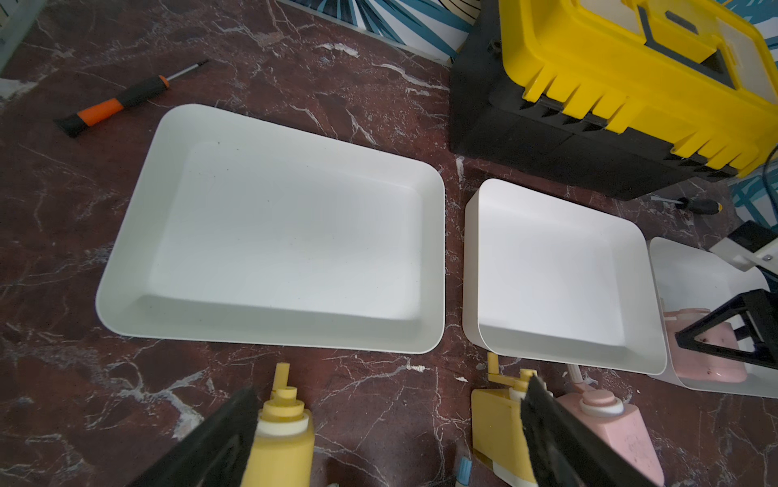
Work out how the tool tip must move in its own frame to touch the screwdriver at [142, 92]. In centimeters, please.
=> Left 23.8 cm, then up 9.1 cm, then forward 23.4 cm
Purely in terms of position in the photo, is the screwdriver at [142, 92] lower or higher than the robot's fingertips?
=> Higher
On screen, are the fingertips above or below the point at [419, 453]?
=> Above
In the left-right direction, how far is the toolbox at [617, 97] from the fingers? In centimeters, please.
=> Right 21.0 cm
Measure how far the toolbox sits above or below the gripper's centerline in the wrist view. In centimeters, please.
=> Up 8.7 cm
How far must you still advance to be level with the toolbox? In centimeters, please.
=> 21.7 cm
